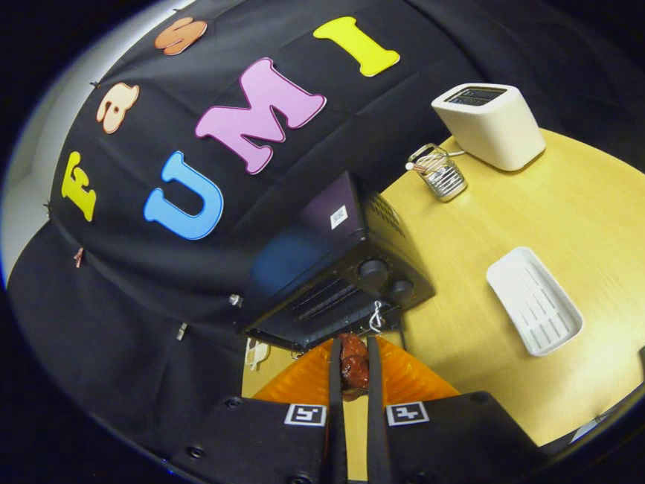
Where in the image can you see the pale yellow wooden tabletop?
(583, 217)

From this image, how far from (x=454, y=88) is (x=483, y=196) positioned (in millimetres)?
332

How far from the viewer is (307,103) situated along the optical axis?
25.65 inches

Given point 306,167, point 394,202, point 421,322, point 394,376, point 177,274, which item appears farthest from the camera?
point 177,274

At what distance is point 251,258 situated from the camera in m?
0.954

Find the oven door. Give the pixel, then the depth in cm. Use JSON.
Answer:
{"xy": [307, 302], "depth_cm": 51.7}

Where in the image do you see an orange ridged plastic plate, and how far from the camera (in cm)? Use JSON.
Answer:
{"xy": [411, 377], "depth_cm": 8.3}

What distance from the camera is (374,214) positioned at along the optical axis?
0.349m

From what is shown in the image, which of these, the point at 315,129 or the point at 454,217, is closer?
the point at 454,217

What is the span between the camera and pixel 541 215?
0.267 m

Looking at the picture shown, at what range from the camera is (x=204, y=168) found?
2.464 feet

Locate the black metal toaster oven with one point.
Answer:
[334, 277]

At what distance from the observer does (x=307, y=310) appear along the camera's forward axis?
0.518 meters

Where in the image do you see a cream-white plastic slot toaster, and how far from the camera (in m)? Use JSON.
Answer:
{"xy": [490, 123], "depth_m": 0.285}

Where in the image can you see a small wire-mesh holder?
(440, 173)

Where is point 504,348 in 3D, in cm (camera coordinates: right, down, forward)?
(22.4, 15.8, 21.6)

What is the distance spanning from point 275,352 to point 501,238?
64.0 cm

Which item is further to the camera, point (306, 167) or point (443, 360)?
point (306, 167)

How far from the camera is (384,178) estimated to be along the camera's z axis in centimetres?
80.1

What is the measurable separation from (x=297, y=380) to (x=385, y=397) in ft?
0.126

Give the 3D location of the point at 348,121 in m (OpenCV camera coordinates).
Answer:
(0.072, -0.444, 0.688)

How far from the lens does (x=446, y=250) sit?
1.313 feet

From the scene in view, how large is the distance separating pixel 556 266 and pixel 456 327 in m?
0.182
